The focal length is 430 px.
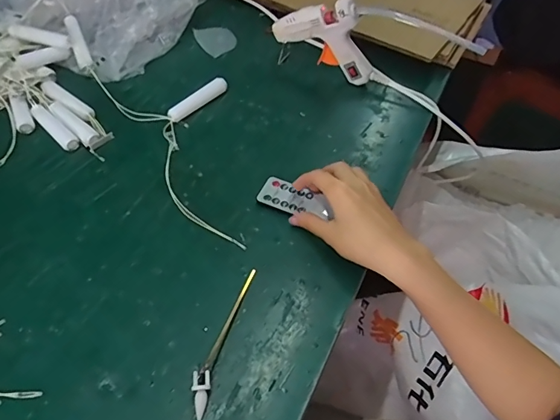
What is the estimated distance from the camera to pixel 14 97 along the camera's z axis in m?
0.545

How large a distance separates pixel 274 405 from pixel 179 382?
0.080 m

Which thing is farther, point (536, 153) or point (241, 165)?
point (536, 153)

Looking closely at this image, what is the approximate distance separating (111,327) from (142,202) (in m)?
0.140

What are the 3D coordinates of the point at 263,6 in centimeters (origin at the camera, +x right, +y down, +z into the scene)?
(-2.6, -31.7, 67.4)

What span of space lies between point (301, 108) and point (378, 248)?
263 mm

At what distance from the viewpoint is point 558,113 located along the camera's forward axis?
4.648ft

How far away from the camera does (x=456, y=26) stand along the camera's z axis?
68.0 cm

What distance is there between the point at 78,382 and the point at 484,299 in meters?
0.562

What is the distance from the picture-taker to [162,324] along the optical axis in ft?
1.275

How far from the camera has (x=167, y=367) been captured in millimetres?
365

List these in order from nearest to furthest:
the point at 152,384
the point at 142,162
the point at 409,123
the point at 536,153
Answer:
the point at 152,384, the point at 142,162, the point at 409,123, the point at 536,153

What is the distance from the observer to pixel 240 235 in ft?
1.464

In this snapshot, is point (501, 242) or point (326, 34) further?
point (501, 242)

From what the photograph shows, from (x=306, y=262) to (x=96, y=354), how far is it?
0.203 m

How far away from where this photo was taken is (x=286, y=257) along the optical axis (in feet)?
1.406

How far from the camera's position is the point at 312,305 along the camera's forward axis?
0.399 metres

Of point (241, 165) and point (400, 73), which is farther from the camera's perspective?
point (400, 73)

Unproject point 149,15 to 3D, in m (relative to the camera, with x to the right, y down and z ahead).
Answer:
(-0.190, -0.284, 0.634)

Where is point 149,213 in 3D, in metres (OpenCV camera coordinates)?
(-0.138, 0.004, 0.461)

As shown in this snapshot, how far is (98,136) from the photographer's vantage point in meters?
0.517

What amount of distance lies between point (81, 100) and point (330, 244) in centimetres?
38.3

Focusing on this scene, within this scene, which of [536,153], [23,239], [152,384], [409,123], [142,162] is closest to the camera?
[152,384]
